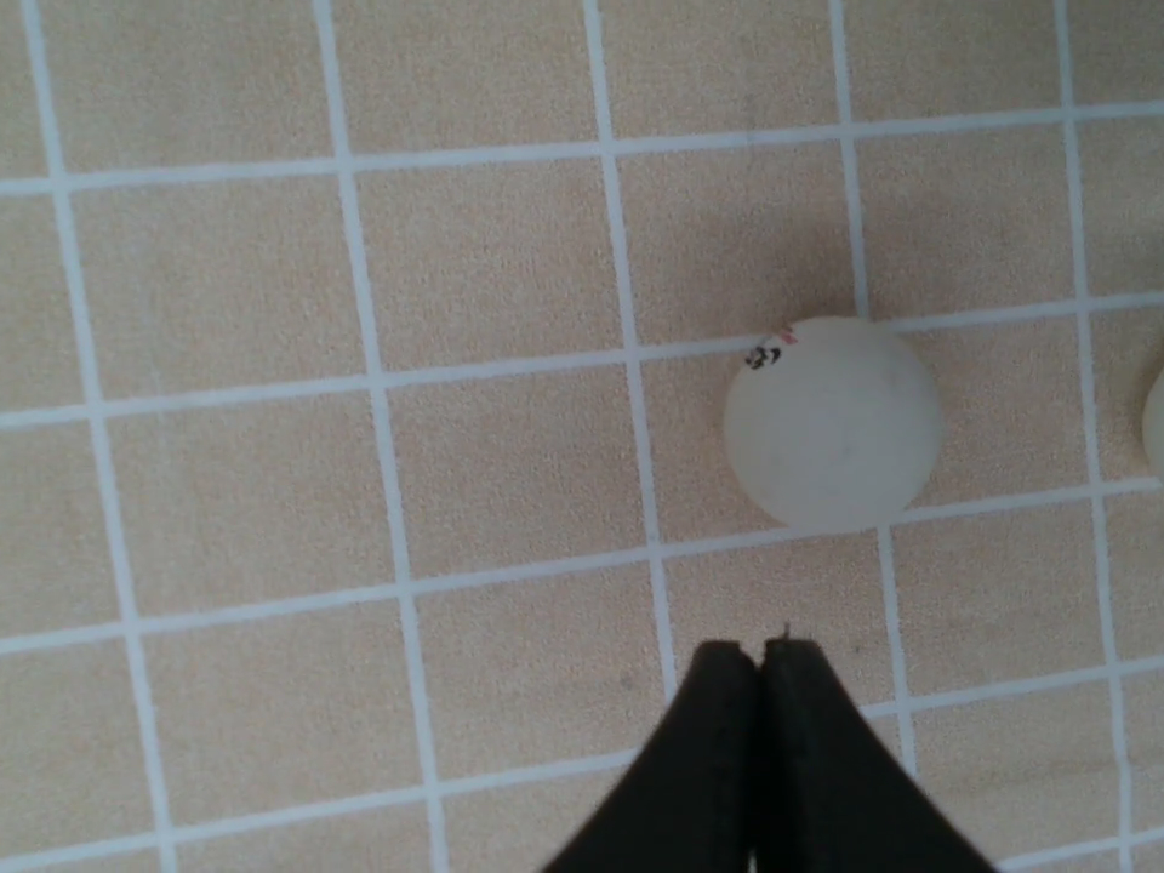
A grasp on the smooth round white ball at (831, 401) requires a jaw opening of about 0.038m.
